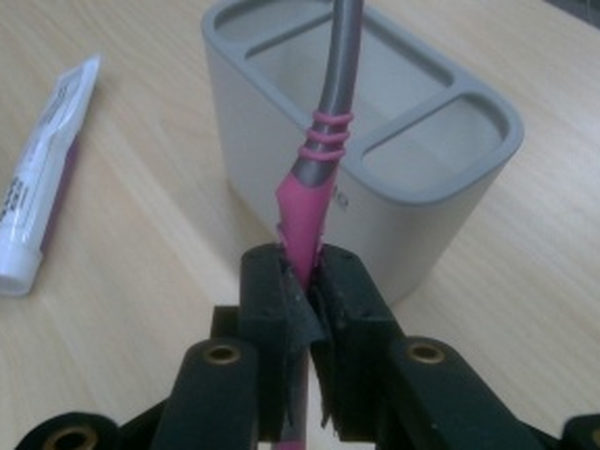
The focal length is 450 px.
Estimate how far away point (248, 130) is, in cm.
22.8
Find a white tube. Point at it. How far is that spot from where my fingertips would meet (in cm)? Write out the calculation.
Where the fingertips would meet: at (289, 276), depth ≈ 11.2 cm
White tube: at (13, 259), depth ≈ 25.3 cm
Ahead = object depth − fingertip depth = 25.3 − 11.2 = 14.1 cm
Right of the fingertips ≈ -14.3 cm
Down from the fingertips ≈ -0.1 cm
Straight-line distance = √(ahead² + right² + down²) = √(14.1² + (-14.3)² + (-0.1)²) = 20.1 cm
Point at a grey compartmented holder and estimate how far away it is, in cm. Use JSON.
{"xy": [436, 130], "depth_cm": 20.2}
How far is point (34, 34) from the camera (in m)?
0.398
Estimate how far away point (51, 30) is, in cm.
40.1
